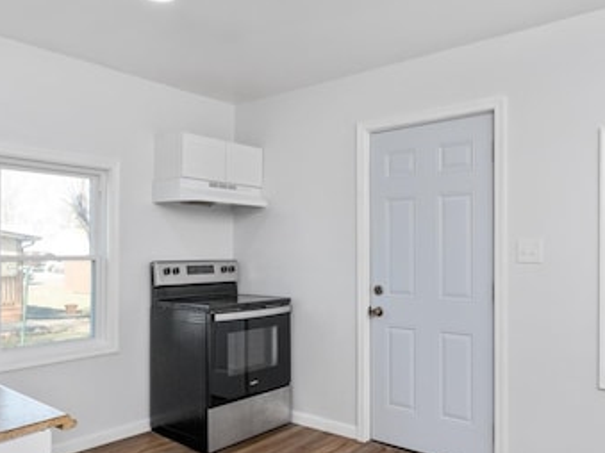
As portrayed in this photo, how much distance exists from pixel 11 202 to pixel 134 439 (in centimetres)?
169

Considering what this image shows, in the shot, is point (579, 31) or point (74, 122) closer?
point (579, 31)

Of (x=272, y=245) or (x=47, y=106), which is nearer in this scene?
(x=47, y=106)

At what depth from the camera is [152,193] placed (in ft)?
12.2

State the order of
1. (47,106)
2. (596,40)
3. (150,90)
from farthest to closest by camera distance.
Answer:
(150,90) → (47,106) → (596,40)

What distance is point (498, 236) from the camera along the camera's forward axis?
9.75ft

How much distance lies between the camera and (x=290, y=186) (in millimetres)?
3985

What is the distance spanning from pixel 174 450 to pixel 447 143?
2509 millimetres

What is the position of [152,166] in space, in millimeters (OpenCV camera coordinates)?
(-1041, -411, 3736)

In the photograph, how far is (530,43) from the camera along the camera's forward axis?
2.91 meters

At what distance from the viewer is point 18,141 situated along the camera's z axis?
3047 millimetres

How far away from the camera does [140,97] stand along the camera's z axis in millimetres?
3687

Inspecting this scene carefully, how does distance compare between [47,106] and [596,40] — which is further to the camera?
[47,106]

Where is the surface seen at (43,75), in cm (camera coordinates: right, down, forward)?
(-152, -88, 318)

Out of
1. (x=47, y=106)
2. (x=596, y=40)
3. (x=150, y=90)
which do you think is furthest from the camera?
(x=150, y=90)

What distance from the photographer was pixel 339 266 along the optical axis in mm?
3681

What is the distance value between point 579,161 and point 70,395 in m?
3.16

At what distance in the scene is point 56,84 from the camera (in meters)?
3.23

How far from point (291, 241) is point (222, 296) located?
0.68 meters

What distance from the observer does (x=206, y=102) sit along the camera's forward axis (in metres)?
4.15

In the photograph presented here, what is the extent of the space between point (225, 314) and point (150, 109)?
1531mm

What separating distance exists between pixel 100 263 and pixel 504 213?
97.8 inches

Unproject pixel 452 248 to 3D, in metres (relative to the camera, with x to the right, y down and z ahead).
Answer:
(0.88, 0.13, 3.20)
